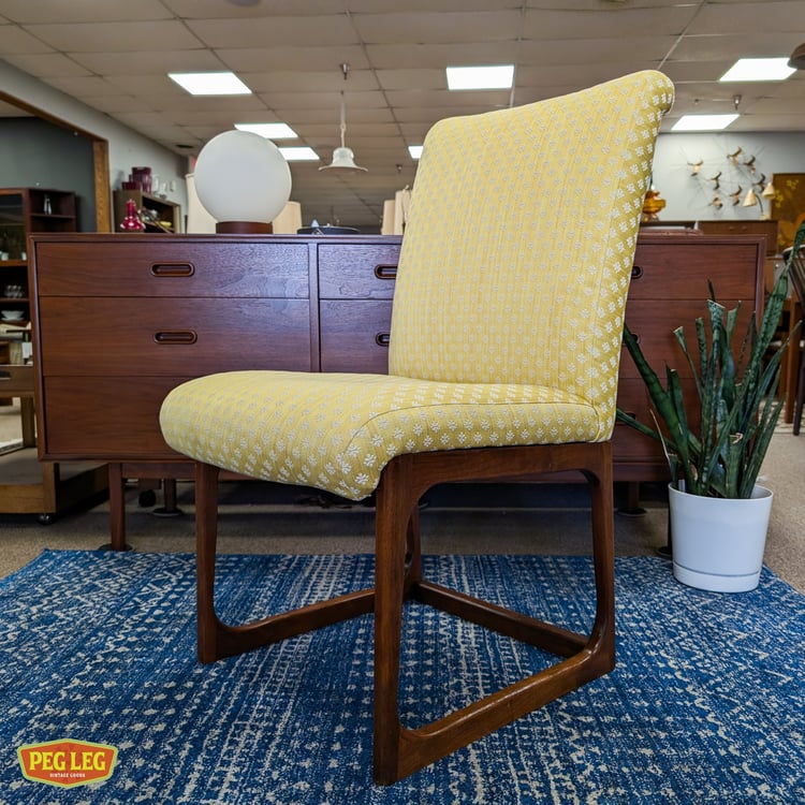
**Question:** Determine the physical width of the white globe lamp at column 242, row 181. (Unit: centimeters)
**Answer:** Around 24 cm

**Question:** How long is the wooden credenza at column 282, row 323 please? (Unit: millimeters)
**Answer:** Around 1794 mm

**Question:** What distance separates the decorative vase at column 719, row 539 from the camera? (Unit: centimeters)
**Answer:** Around 247 cm

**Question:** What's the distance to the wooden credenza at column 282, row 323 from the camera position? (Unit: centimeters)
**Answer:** Around 272 cm

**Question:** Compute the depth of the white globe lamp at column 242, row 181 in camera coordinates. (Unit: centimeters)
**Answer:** Around 279 cm

